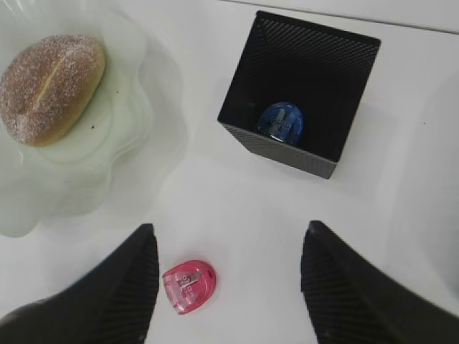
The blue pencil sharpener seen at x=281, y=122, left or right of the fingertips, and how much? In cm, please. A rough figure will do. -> 5 cm right
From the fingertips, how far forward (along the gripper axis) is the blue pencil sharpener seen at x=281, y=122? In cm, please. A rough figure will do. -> 16 cm
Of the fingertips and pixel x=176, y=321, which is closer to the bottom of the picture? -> pixel x=176, y=321
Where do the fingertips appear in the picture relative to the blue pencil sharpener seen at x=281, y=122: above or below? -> below
